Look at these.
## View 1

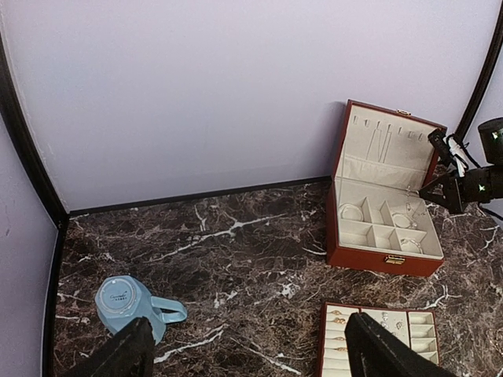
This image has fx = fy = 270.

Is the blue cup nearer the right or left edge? left
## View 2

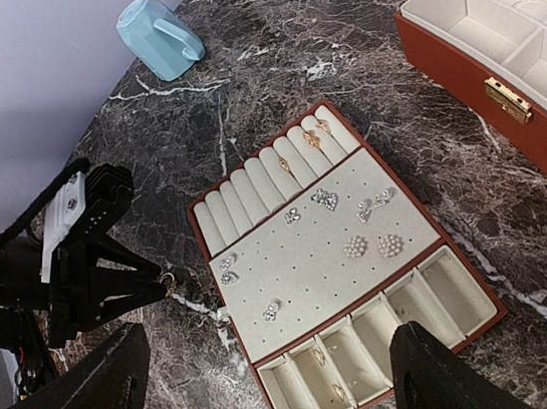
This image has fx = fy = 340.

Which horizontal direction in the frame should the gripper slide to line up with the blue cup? left
